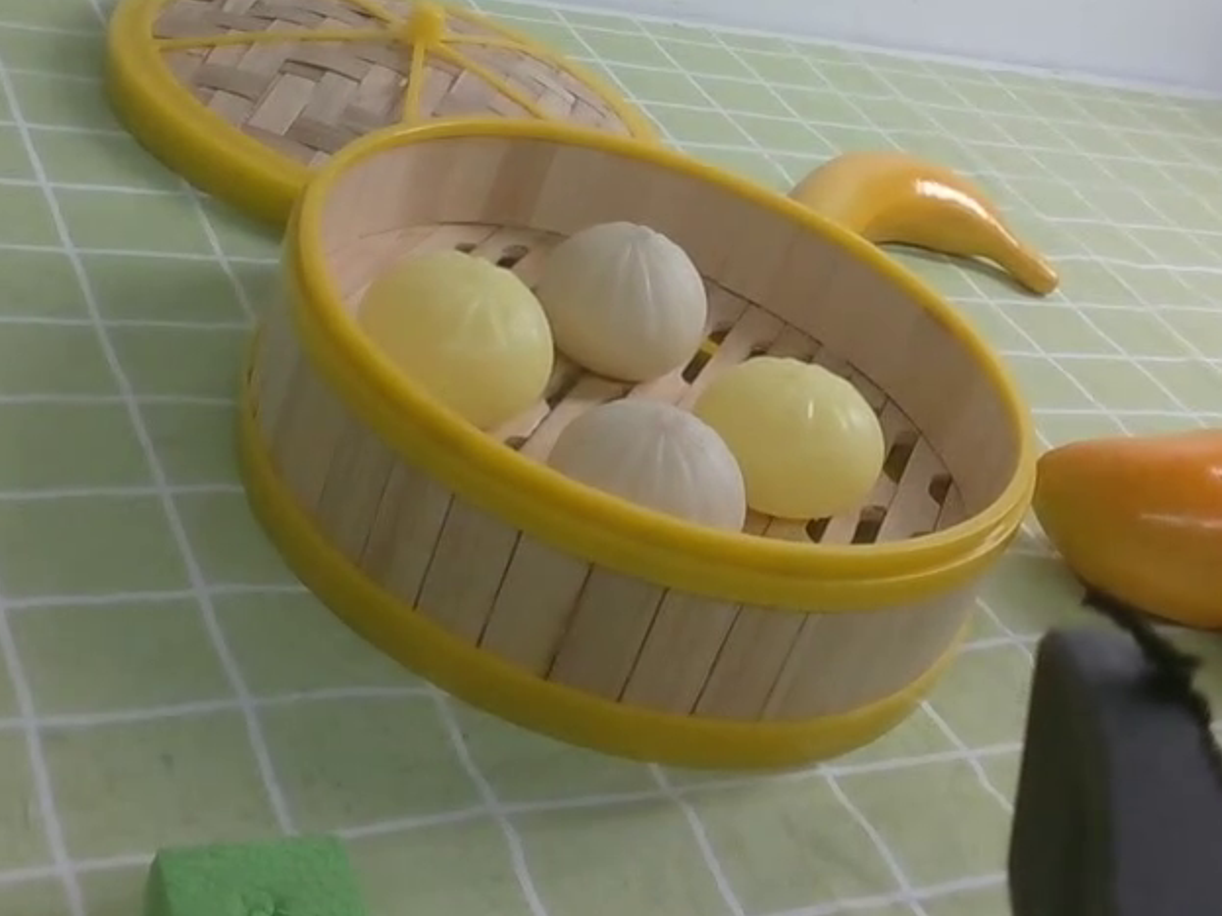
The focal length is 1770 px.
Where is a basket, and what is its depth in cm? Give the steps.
Pixel: (679, 642)
Edges: (271, 306), (973, 589)
Apparent size = sqrt((973 - 271)^2 + (589 - 306)^2) = 757 px
True size ≈ 19.4 cm
Distance from the camera = focal length * true size / apparent size = 1770 * 19.4 / 757 = 45.4 cm
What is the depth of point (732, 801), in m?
0.434
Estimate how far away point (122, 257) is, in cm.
55.2
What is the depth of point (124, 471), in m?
0.464
